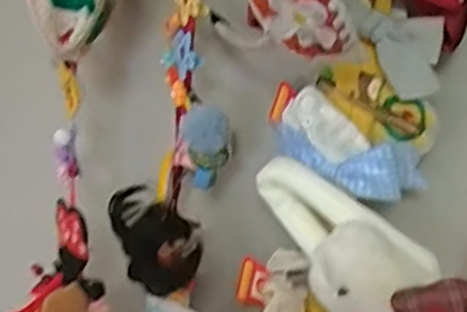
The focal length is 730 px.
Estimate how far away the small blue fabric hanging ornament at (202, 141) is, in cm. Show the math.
Edge pixels: (205, 104), (205, 190)
Physical span ≈ 5.2 cm
Span in pixels = 190 - 104 = 86 px
Depth = focal length * physical span / span in pixels = 730 * 5.2 / 86 = 44.1 cm
